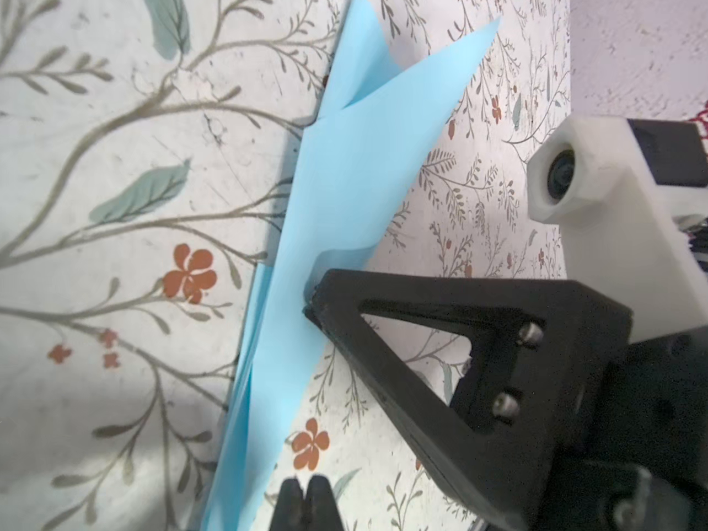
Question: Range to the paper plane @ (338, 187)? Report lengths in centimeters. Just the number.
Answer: 14.1

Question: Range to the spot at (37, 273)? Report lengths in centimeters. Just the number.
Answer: 6.7

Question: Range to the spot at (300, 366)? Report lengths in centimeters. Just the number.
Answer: 12.5

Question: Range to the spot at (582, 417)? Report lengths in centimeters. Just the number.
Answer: 10.2

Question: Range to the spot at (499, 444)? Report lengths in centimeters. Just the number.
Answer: 9.9

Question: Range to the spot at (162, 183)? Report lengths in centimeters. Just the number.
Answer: 8.8

